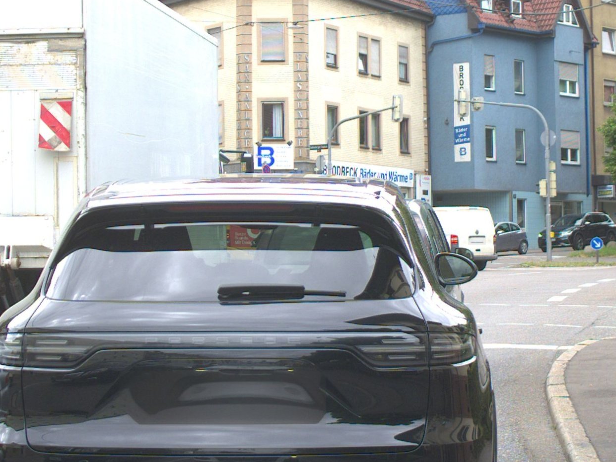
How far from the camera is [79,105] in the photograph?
1335 cm

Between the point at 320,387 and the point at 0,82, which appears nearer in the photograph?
the point at 320,387

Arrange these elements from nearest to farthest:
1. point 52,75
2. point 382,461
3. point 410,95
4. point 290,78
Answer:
point 382,461 → point 52,75 → point 290,78 → point 410,95

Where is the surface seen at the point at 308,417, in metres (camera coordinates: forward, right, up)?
(5.80, 0.00, -0.63)

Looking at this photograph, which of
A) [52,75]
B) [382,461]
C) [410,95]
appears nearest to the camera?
[382,461]

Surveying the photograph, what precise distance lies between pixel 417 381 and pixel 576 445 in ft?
15.3

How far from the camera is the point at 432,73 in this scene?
7805 centimetres

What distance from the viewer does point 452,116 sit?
78789 millimetres

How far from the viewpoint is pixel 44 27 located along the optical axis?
13383 mm

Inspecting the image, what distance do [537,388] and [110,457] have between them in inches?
347

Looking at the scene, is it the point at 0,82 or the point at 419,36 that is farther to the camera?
the point at 419,36

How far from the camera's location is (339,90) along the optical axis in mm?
70633

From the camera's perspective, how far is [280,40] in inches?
2724

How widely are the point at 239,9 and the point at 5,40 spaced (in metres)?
57.0

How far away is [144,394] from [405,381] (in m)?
0.90

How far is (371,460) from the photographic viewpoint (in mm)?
5636

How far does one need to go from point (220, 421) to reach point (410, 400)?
2.18ft

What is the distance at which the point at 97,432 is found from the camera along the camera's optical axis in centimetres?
579

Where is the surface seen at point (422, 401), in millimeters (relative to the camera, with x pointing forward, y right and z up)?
(5773, 387, -573)

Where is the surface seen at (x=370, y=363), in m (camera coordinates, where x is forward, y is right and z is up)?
(5.74, 0.21, -0.44)

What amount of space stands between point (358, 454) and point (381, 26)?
69.0 metres

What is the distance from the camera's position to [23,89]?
1333cm

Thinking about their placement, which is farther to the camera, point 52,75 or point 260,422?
point 52,75
